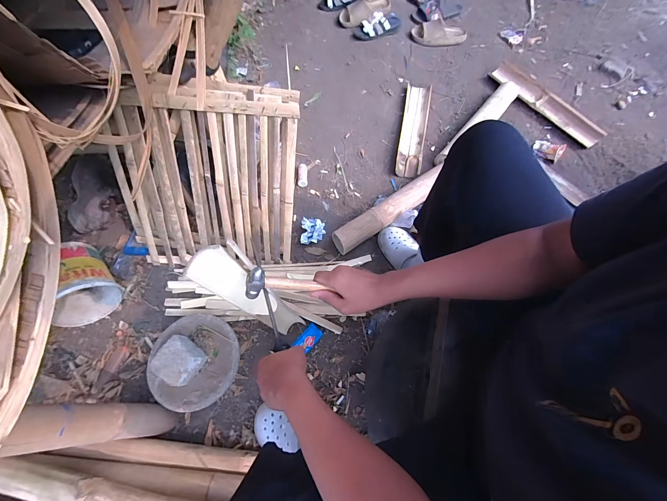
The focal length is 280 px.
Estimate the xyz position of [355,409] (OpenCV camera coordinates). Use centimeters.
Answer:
(6.0, 43.5, 77.9)

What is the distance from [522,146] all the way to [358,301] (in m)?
0.437

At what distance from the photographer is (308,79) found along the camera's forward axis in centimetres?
128.4

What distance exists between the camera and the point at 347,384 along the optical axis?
0.809 meters

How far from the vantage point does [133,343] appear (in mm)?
862

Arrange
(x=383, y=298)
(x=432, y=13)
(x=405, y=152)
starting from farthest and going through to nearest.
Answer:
1. (x=432, y=13)
2. (x=405, y=152)
3. (x=383, y=298)

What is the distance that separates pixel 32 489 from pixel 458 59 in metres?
1.972

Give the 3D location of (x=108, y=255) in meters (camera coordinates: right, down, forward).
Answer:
(-0.781, 0.019, 0.984)

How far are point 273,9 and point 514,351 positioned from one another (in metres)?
1.840

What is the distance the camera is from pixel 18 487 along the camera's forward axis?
0.577m

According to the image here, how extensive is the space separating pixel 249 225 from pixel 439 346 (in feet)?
2.065

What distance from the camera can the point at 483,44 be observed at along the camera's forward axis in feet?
4.479

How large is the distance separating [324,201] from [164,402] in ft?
2.553

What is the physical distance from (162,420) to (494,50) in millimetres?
1935

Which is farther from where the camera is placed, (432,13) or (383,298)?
(432,13)

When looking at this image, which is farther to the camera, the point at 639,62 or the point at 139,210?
the point at 639,62

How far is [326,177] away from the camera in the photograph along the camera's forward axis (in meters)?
1.100

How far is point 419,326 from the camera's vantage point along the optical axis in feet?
2.215

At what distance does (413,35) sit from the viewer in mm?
1376

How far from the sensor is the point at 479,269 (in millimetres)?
419

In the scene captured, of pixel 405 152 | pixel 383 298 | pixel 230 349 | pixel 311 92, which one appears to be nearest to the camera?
pixel 383 298

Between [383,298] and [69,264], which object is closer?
[383,298]

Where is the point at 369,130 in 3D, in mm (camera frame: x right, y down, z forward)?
(149, -500, 1188)
